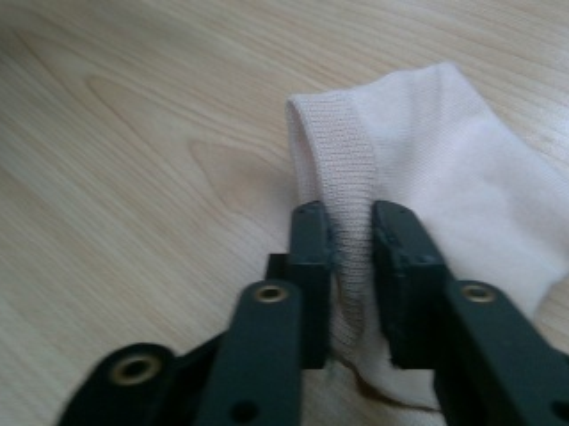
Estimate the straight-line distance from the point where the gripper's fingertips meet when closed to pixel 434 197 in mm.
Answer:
26

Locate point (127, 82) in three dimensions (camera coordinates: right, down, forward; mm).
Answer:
(-65, -54, 166)

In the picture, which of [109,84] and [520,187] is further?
[109,84]

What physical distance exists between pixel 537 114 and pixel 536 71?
1.00 inches

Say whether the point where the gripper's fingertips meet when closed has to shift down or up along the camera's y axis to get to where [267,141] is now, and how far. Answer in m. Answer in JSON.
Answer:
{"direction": "up", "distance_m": 0.033}

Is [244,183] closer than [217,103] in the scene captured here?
Yes

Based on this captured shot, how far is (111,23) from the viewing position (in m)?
0.188

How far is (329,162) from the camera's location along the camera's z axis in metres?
0.099

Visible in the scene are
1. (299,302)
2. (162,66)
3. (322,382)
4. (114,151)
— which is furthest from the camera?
(162,66)

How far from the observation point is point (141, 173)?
14.1cm

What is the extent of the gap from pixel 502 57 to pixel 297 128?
0.363 feet

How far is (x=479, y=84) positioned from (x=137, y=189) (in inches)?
5.45

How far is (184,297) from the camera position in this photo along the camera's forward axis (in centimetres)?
11.6

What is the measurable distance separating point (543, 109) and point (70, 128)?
18.4 cm

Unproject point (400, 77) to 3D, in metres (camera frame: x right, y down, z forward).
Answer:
(0.039, -0.046, 0.127)

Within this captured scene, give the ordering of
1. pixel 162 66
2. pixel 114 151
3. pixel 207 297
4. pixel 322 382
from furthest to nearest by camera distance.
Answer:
1. pixel 162 66
2. pixel 114 151
3. pixel 207 297
4. pixel 322 382

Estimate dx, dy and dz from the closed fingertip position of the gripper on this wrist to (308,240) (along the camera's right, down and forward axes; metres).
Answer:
(-0.014, -0.001, -0.029)

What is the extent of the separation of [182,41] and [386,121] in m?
0.114

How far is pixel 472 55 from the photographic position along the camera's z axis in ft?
0.529

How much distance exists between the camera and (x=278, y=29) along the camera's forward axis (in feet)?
0.586

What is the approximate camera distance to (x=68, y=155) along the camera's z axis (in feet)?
0.484

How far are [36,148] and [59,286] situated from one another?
0.060 m

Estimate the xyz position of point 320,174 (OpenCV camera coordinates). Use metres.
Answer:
(0.010, -0.010, 0.099)

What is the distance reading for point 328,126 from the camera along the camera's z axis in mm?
106

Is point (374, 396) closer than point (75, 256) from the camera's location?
Yes

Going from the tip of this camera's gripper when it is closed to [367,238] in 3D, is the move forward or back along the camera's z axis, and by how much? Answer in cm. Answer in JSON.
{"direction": "back", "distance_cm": 2.0}

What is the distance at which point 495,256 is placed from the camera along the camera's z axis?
0.088 m
